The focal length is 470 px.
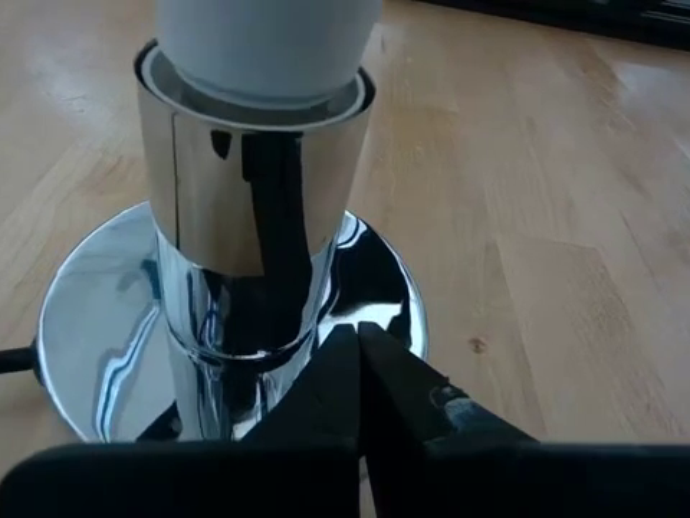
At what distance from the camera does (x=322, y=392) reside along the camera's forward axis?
70mm

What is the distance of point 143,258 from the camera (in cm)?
13.6

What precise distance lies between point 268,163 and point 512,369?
108mm

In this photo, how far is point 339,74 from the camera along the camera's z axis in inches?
2.94

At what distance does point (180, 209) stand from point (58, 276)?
0.068m

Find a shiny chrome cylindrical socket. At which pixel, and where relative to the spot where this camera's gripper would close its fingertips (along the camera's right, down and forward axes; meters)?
(249, 238), offset (-0.020, -0.024, -0.025)

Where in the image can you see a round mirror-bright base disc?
[95,311]

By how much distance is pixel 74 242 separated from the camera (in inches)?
5.80

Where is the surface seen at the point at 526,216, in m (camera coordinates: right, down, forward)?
(0.077, -0.018, 0.204)

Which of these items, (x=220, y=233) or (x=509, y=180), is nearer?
(x=220, y=233)

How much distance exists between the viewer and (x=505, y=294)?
0.169 metres

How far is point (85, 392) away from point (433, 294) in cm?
10.9

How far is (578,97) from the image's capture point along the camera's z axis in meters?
0.310

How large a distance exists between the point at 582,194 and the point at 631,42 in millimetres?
285

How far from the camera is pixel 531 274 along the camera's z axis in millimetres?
179

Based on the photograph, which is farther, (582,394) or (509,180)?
(509,180)

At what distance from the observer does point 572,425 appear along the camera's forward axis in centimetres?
13.6

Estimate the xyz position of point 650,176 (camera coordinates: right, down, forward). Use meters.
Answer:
(0.158, -0.043, 0.250)

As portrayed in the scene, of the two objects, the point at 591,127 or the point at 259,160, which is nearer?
the point at 259,160
